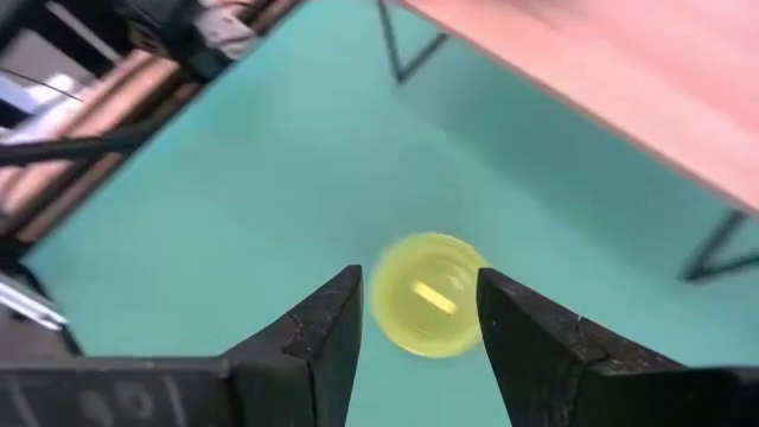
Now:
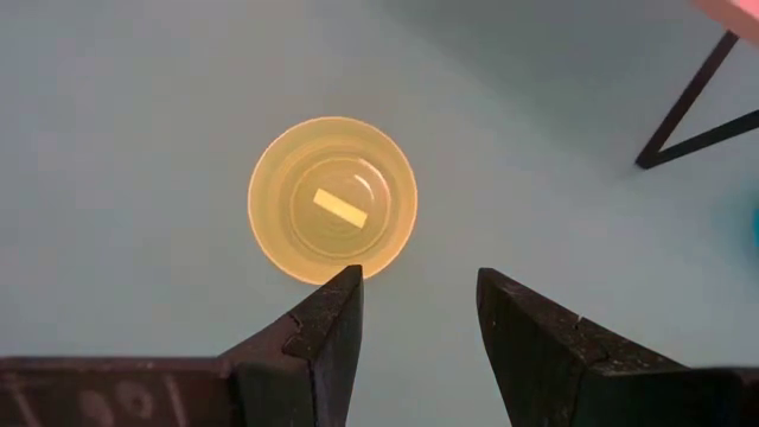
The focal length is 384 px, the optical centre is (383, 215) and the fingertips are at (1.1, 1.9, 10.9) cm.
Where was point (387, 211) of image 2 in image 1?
[471, 303]
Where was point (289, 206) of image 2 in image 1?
[399, 296]
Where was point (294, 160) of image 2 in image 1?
[402, 263]
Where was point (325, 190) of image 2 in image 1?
[425, 284]
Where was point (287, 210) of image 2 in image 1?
[397, 298]
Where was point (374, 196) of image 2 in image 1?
[461, 290]
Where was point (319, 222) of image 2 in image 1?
[421, 308]
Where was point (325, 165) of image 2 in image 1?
[425, 266]
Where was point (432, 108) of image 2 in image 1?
[507, 225]
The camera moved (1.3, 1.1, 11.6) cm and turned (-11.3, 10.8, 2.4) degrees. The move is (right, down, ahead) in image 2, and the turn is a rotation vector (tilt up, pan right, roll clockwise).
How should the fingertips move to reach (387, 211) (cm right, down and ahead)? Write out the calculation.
Match in image 1: (471, 303)
Lens distortion: small
Without the rotation = (471, 303) rotated by (11.3, -10.8, -2.4) degrees = (398, 222)
Disparity in x = 398 - 387 = 11 px
Pixels from centre = 398 - 383 = 15 px
Depth = (focal length × move right - pixels from centre × move ahead) / disparity = (384 × 1.3 - 15 × 11.6) / 11 = (499.2 - 174) / 11 = 325.2 / 11 = 29.6 cm
Right of the camera = (x - centre x) × depth / focal length = (387 - 383) × 29.6 / 384 = 0.3 cm
Down from the camera = (y - centre y) × depth / focal length = (211 - 215) × 29.6 / 384 = -0.3 cm
Offset = (right, down, depth) - fingertips = (0.3, -0.3, 29.6) - (1.1, 1.9, 10.9) = (-0.8, -2.2, 18.7) cm
Would the fingertips close on that exact spot? no
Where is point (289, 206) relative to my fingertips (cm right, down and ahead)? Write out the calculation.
Match in image 1: (399, 296)
Lens distortion: small
Without the rotation = (399, 296) rotated by (11.3, -10.8, -2.4) degrees = (328, 220)
Disparity in x = 328 - 289 = 39 px
Pixels from centre = 328 - 383 = -55 px
Depth = (focal length × move right - pixels from centre × move ahead) / disparity = (384 × 1.3 - (-55) × 11.6) / 39 = (499.2 - (-638)) / 39 = 1137.2 / 39 = 29.2 cm
Right of the camera = (x - centre x) × depth / focal length = (289 - 383) × 29.2 / 384 = -7.1 cm
Down from the camera = (y - centre y) × depth / focal length = (206 - 215) × 29.2 / 384 = -0.7 cm
Offset = (right, down, depth) - fingertips = (-7.1, -0.7, 29.2) - (1.1, 1.9, 10.9) = (-8.2, -2.6, 18.3) cm
Would the fingertips close on that exact spot? no
